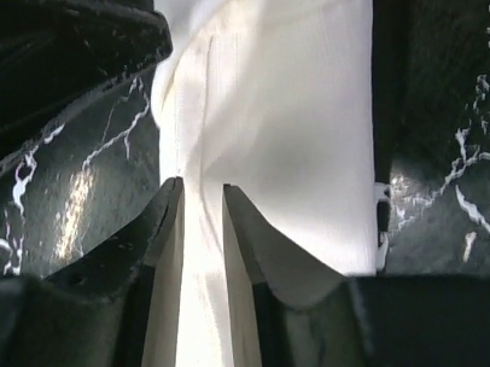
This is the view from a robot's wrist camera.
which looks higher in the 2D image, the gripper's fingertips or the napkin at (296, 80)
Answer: the napkin at (296, 80)
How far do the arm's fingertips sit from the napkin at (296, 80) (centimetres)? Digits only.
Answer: 4.7
